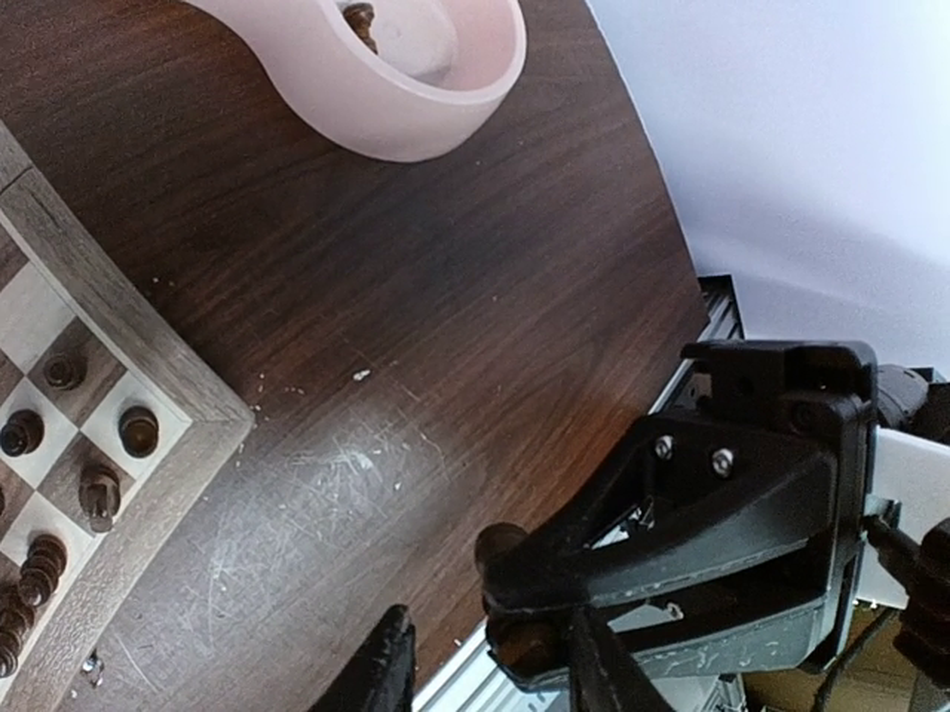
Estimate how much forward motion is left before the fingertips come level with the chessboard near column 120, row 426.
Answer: 6.6 centimeters
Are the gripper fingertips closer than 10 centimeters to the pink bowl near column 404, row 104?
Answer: no
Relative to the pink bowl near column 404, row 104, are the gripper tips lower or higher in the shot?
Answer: lower
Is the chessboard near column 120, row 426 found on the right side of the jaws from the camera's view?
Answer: no
